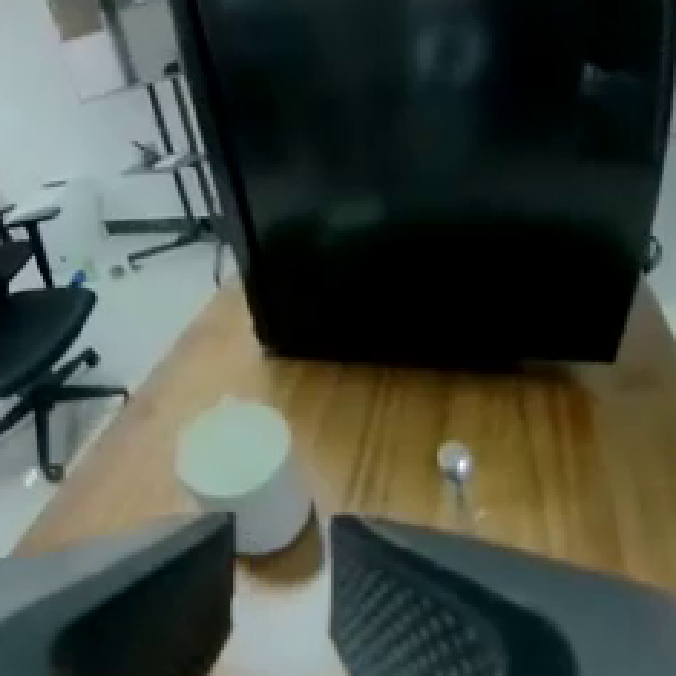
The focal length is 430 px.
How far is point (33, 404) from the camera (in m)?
1.43
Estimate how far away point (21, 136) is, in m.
2.85
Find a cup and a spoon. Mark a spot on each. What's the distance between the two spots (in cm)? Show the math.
Cup: pixel (240, 473), depth ≈ 26.7 cm
Spoon: pixel (453, 467), depth ≈ 32.3 cm
Gap in the image plane ≈ 16.6 cm
Depth gap = 32.3 − 26.7 = 5.6 cm
Distance = √(gap in the image plane² + depth gap²) = √(16.6² + 5.6²) = 17.5 cm
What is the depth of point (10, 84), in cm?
260.6
